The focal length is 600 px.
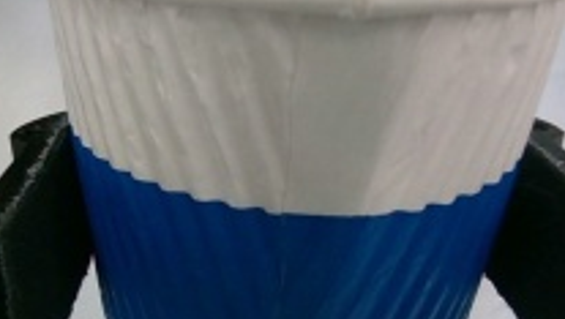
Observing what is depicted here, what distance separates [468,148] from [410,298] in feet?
0.064

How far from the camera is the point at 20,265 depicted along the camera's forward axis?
70 mm

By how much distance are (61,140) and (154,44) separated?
36mm

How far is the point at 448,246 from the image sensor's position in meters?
0.070

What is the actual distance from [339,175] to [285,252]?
0.034ft

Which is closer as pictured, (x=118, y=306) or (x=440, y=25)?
(x=440, y=25)

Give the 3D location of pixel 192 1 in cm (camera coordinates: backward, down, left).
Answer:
(-5.3, -1.4, 0.8)

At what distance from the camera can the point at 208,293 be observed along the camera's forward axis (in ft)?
0.219

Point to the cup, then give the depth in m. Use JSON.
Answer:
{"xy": [296, 211], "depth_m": 0.060}

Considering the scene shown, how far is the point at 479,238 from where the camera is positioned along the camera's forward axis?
0.075 meters

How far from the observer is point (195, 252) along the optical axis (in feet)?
0.212

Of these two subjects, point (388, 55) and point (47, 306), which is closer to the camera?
point (388, 55)

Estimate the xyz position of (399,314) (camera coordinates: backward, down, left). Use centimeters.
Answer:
(-7.1, 1.8, -1.4)

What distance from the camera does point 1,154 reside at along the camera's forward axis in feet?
0.836

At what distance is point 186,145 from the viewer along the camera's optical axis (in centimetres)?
5.9

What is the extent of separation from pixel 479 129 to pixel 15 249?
0.055 m

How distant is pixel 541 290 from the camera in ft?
0.284
